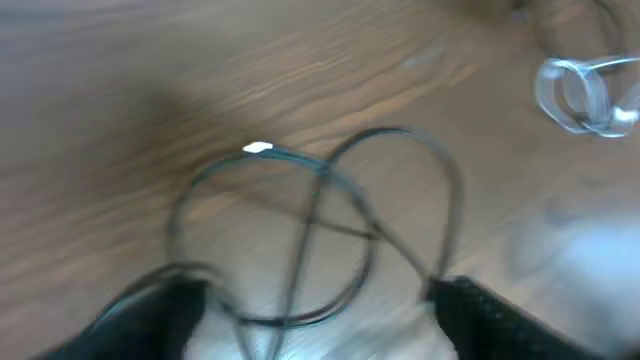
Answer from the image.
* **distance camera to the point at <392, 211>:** 0.33 m
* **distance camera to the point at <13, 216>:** 0.24 m
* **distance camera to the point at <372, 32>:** 0.39 m
